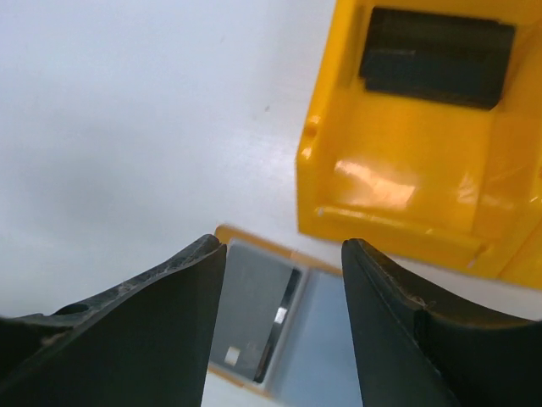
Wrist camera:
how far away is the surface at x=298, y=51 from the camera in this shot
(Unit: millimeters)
272 mm
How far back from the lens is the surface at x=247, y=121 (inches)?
11 in
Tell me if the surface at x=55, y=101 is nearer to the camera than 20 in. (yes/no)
Yes
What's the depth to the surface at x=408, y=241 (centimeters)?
21 cm
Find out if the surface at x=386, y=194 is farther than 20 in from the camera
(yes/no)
No
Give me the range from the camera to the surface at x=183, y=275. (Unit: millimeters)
103 mm
